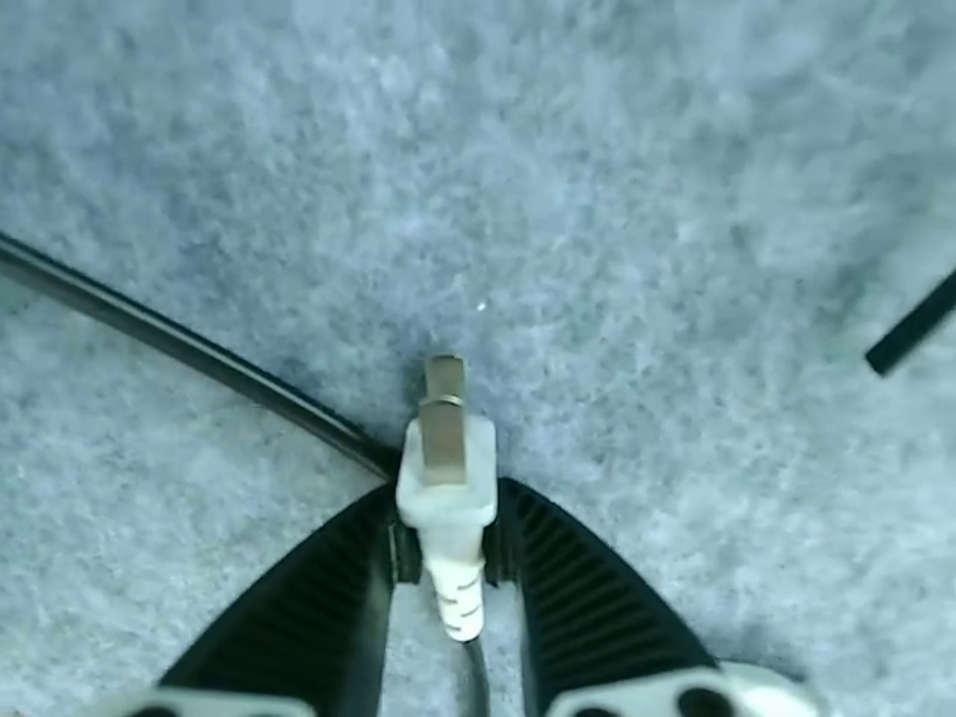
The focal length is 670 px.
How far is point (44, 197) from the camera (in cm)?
11.6
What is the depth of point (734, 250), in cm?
11.1
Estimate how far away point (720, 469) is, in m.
0.131
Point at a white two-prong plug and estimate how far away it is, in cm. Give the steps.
Position in the image: (444, 463)
Edge pixels: (396, 498), (496, 498)
Size in pixels = 496 − 396 = 100 px
Actual size ≈ 1.6 cm
Distance from the camera = focal length × actual size ÷ size in pixels = 670 × 1.6 ÷ 100 = 10.7 cm
